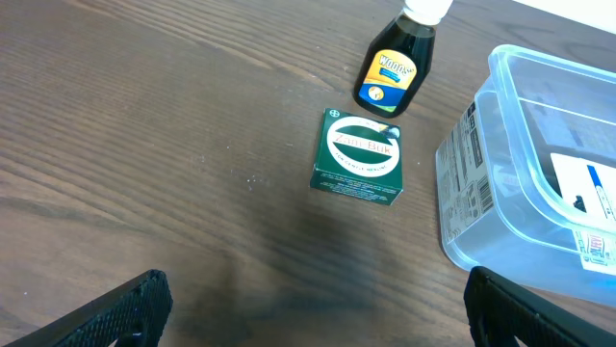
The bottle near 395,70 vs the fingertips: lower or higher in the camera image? higher
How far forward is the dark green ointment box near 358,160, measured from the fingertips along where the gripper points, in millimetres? 136
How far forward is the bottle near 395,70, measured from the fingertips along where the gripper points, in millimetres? 193
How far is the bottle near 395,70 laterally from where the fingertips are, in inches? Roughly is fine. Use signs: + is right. 3
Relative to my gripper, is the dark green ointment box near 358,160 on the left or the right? right
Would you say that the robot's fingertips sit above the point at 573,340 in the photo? yes
